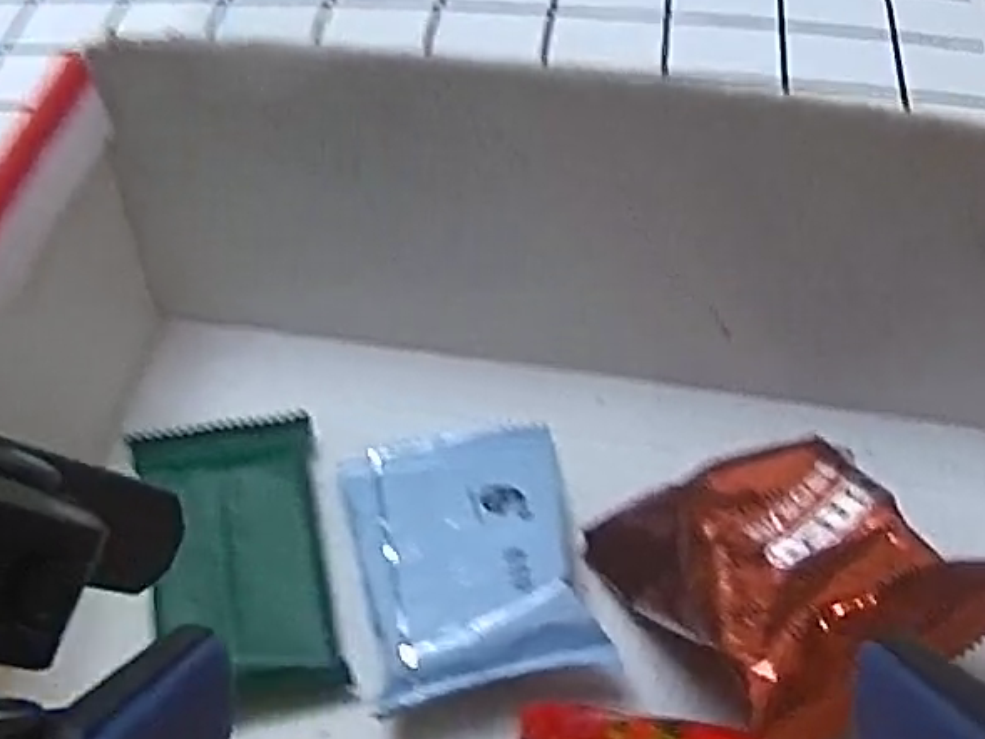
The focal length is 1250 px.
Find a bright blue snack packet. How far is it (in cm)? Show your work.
Pixel: (457, 520)
Endpoints: (363, 583), (569, 548)
Span in pixels = sqrt((569 - 363)**2 + (583 - 548)**2) = 209 px
Real span ~ 5.5 cm
Depth = focal length * real span / span in pixels = 1250 * 5.5 / 209 = 32.9 cm
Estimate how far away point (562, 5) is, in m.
0.512
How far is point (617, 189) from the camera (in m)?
0.328
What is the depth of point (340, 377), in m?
0.383
